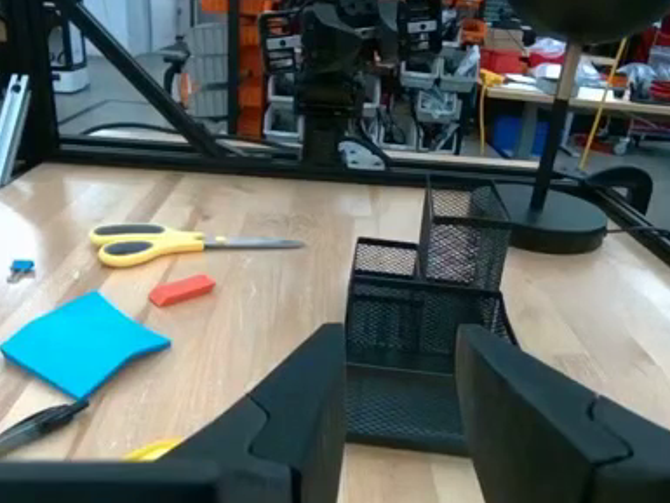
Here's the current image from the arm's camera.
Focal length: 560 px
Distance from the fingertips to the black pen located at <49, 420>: 26.5 cm.
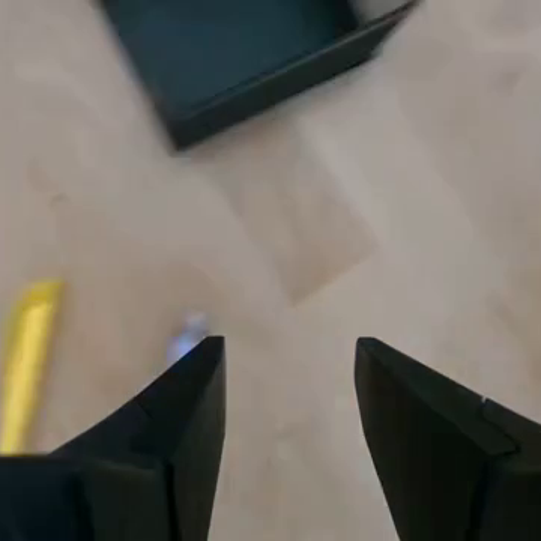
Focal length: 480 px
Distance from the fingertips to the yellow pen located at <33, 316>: 13.9 cm.
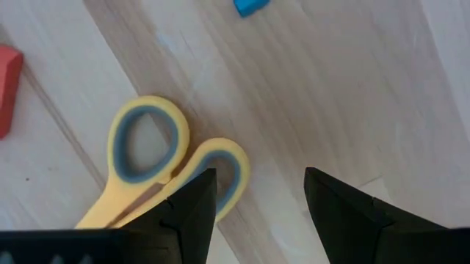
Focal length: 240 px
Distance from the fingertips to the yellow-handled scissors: 7.1 cm.
